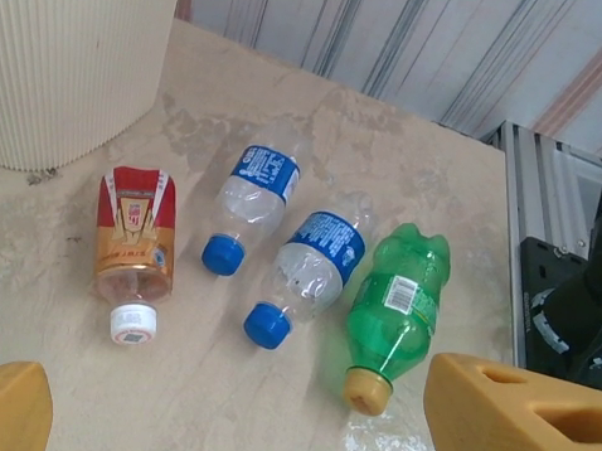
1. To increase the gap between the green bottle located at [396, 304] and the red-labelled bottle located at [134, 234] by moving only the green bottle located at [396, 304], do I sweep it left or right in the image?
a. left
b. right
b
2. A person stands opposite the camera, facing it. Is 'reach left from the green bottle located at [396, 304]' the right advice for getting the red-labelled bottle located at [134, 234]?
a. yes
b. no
b
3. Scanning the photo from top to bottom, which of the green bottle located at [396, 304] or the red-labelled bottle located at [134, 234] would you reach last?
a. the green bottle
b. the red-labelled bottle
a
